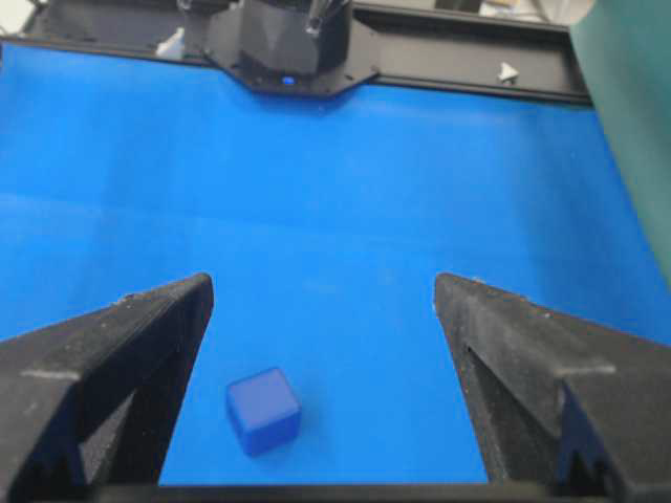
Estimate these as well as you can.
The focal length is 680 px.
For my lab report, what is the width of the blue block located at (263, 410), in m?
0.047 m
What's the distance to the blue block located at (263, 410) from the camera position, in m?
0.446 m
